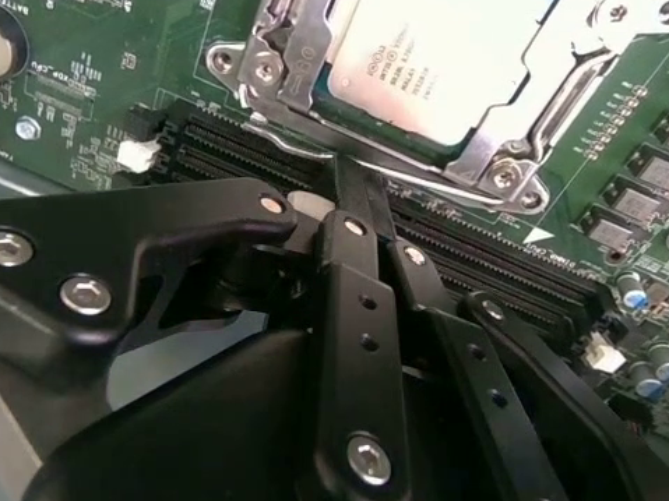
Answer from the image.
Prompt: how far apart the surface at (74,397) and the surface at (225,270)
Response: 4.3 centimetres

Prompt: What is the distance between the camera and the surface at (74,397)?
Response: 7.0 centimetres

Prompt: the depth at the surface at (411,440)?
Response: 8.2 centimetres

